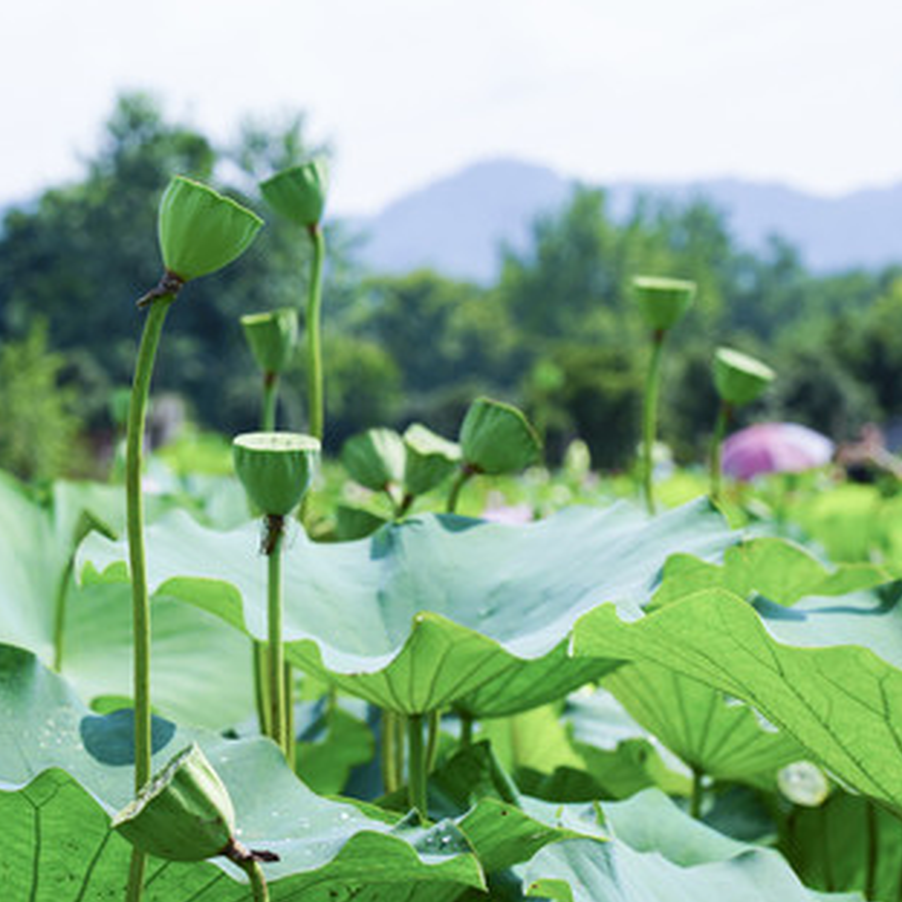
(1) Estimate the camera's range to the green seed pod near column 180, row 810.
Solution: 121 cm
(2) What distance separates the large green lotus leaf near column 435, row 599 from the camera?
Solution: 201 cm
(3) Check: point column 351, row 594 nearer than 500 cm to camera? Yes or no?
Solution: yes
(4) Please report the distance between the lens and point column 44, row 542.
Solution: 283 cm
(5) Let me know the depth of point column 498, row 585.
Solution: 204 cm
